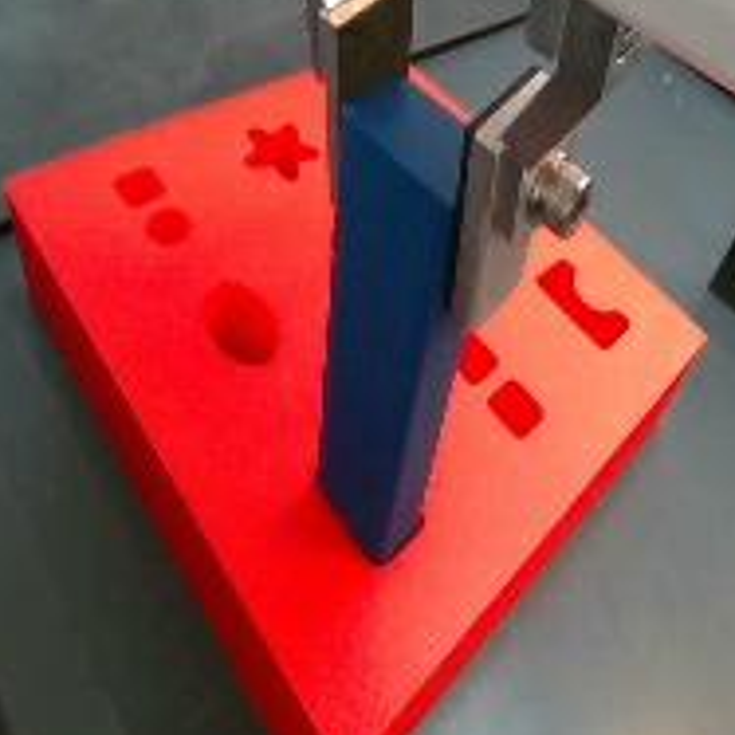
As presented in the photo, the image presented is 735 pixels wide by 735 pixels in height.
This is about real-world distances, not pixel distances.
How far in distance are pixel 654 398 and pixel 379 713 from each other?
0.160 metres

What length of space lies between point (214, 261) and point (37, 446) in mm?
94

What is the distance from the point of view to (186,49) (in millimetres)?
360

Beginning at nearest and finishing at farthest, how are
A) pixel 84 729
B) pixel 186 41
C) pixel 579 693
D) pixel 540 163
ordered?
pixel 540 163 → pixel 84 729 → pixel 579 693 → pixel 186 41

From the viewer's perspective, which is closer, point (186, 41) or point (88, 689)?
point (88, 689)

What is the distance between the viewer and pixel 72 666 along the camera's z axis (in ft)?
0.714

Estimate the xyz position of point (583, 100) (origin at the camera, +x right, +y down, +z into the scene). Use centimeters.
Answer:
(3.9, -3.6, 10.9)

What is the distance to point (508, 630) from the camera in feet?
0.824

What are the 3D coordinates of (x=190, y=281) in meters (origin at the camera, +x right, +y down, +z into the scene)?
(-0.072, -0.027, 0.252)

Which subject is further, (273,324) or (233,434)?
(273,324)

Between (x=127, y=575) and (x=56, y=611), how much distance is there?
0.082ft

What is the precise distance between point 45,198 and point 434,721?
22.6cm

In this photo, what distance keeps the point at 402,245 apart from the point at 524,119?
0.110 feet

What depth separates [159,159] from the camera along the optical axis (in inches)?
11.43

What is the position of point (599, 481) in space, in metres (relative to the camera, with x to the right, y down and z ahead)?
(0.097, 0.036, 0.256)

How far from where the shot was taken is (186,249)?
0.859 feet

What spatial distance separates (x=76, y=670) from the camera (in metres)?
0.217

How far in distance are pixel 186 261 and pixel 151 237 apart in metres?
0.028

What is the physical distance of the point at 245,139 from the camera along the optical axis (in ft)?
1.016

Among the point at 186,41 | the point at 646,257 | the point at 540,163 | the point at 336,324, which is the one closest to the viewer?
the point at 540,163

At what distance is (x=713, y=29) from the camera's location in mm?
64

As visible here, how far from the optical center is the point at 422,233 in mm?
127

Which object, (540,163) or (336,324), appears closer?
(540,163)
